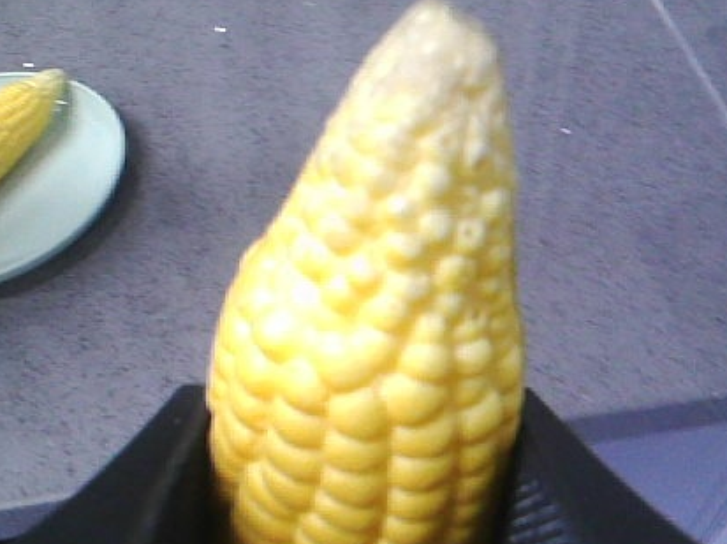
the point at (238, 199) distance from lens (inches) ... 24.1
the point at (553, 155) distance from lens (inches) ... 25.1
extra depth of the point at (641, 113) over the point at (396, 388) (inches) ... 22.1
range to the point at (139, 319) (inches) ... 21.9
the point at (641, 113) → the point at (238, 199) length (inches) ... 12.2
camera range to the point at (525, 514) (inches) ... 3.8
